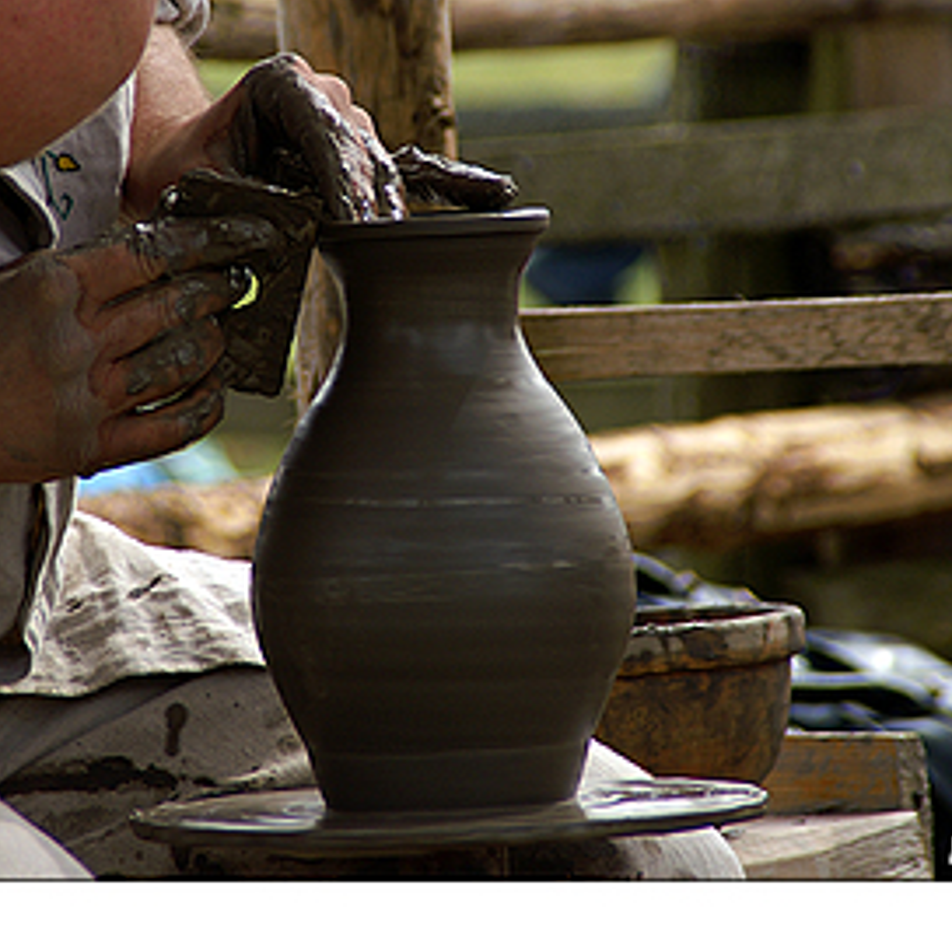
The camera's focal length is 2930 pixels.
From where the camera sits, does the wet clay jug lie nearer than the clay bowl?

Yep

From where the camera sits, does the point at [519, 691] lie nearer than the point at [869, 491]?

Yep

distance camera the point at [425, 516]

Approx. 120 centimetres

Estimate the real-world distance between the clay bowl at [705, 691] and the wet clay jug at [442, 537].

Approx. 35 centimetres

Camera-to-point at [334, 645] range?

Approx. 120 centimetres

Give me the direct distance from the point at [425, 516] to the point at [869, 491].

Approx. 115 centimetres

